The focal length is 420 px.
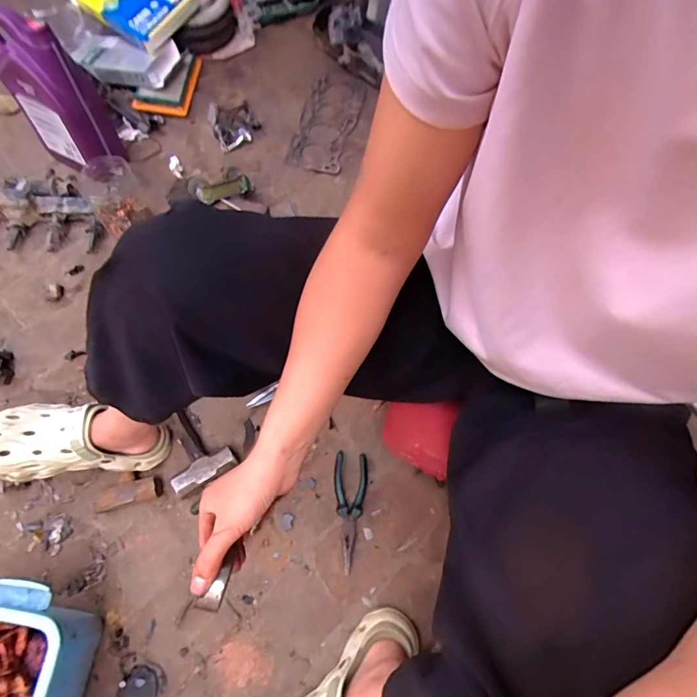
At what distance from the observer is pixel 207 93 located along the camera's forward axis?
1107 mm

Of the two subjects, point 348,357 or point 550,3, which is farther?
point 348,357

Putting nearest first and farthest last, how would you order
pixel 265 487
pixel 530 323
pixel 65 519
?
pixel 530 323 → pixel 265 487 → pixel 65 519

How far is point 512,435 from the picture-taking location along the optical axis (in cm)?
42.6

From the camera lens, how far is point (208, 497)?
393 millimetres

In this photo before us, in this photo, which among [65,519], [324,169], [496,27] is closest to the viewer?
[496,27]

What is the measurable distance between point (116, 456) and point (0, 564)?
0.792ft

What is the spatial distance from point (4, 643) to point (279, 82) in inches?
49.78

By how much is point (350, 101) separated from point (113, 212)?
69.5cm

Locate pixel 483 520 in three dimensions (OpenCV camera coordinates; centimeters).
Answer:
(13.1, 16.7, 40.1)

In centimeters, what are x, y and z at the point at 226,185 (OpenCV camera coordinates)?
(-25.5, -34.0, 87.1)

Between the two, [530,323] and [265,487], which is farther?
[265,487]

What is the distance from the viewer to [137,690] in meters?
0.58

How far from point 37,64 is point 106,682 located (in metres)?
0.99

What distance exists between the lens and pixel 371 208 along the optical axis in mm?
320

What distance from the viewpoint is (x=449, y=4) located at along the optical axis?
0.20 m

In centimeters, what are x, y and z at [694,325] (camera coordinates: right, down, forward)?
(18.5, -1.2, 22.3)

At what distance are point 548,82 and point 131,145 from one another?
3.451 ft

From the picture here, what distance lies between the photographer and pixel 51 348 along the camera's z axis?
2.564 ft

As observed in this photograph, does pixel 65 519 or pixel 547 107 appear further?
pixel 65 519

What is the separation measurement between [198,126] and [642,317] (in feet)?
3.63

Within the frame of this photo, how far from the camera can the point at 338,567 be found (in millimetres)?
668

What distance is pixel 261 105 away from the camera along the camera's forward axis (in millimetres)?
1047
